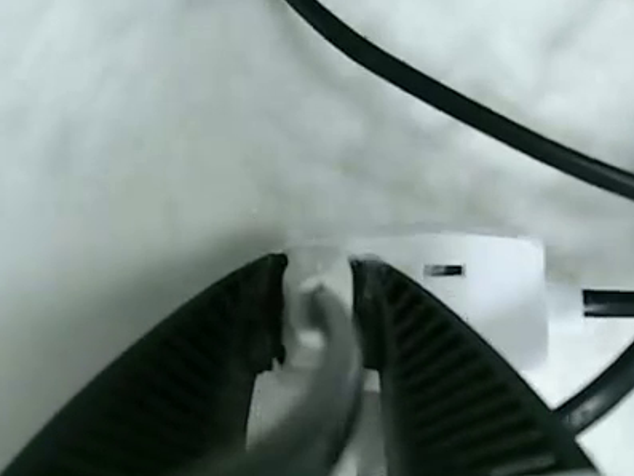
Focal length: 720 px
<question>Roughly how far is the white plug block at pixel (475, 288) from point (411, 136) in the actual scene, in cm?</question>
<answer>They're about 3.3 cm apart.</answer>
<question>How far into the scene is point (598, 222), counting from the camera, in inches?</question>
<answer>Roughly 5.6 in.</answer>
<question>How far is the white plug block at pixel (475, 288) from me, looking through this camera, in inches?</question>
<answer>Maybe 5.4 in.</answer>
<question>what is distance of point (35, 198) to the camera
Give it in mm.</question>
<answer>Its depth is about 150 mm.</answer>
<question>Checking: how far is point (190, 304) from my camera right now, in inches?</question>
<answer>4.8 in.</answer>
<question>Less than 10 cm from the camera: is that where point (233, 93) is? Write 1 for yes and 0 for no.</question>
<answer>0</answer>
